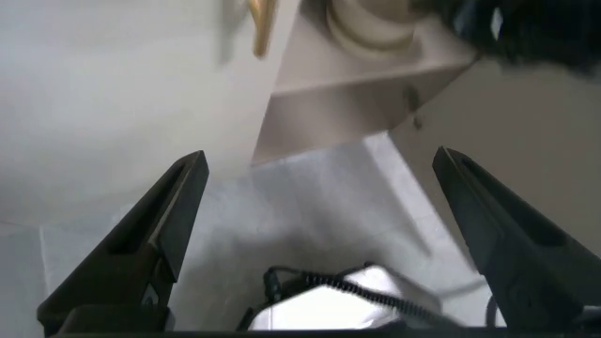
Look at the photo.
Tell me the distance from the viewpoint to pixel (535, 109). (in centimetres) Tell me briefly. That's 45.1 cm.
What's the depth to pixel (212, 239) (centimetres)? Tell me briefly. It's about 71.1 cm away.
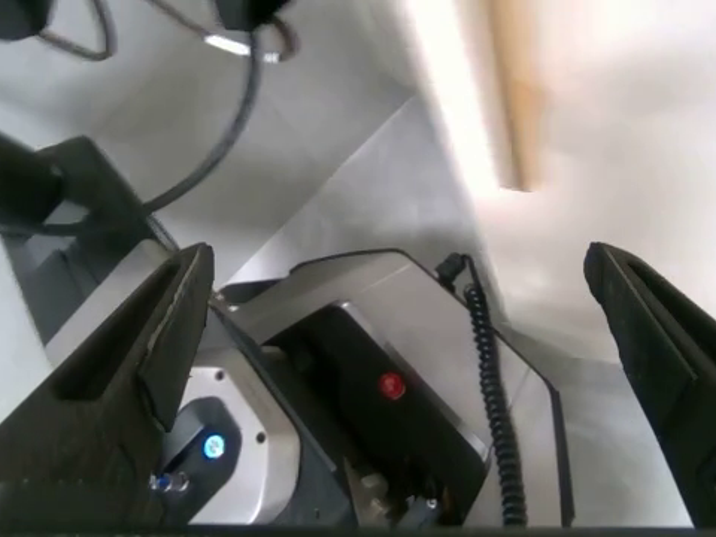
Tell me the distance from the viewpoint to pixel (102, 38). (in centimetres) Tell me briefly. That's 59.7 cm.
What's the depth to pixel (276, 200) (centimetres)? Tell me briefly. It's about 94.0 cm away.
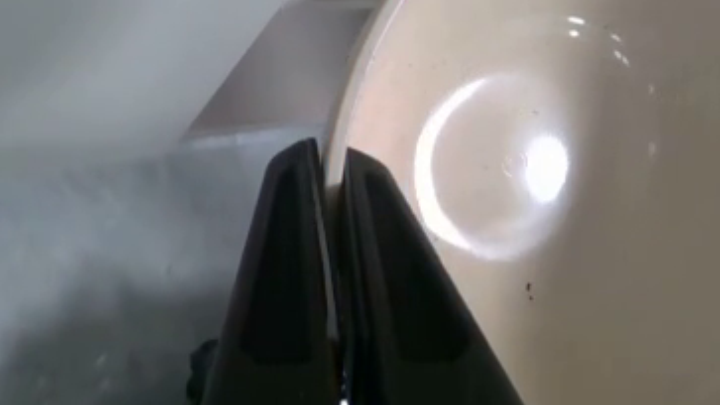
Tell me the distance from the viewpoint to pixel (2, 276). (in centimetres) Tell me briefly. That's 67.0 cm.
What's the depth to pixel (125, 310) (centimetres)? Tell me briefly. It's about 72.9 cm away.
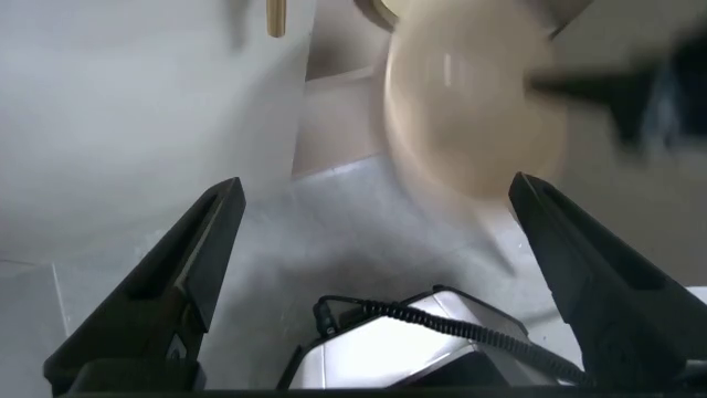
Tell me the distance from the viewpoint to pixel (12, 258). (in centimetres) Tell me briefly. That's 46.2 cm.
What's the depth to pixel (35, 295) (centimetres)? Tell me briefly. It's about 56.5 cm away.
